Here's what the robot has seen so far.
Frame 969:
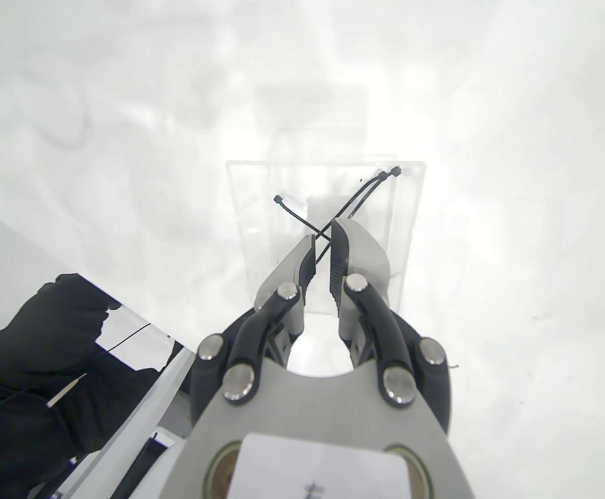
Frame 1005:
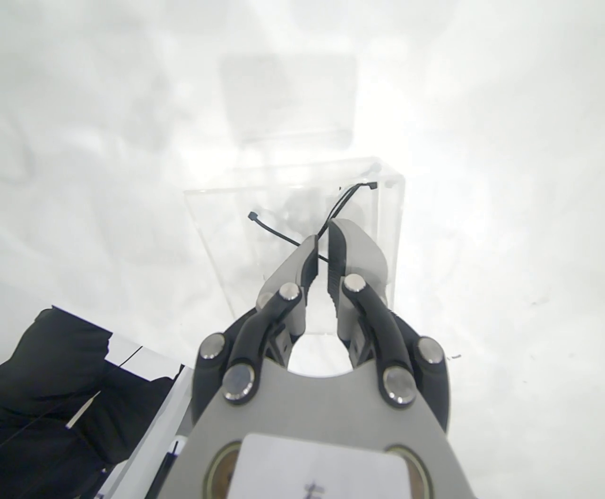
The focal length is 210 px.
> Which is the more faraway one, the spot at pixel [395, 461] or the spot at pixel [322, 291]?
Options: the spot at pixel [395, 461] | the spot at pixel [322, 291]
the spot at pixel [322, 291]
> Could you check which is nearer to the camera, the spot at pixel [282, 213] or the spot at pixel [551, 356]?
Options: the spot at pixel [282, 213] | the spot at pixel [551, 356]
the spot at pixel [282, 213]
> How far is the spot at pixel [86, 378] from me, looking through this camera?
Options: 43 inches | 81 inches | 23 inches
23 inches
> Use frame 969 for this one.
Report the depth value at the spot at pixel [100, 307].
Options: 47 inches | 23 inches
23 inches
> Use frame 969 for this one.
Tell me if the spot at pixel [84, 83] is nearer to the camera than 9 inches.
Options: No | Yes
Yes
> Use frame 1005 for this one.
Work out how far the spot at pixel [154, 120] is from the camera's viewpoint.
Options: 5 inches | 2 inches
5 inches
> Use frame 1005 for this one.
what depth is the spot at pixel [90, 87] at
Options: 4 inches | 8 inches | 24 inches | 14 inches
4 inches
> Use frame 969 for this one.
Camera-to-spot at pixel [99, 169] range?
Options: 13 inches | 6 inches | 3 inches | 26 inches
6 inches
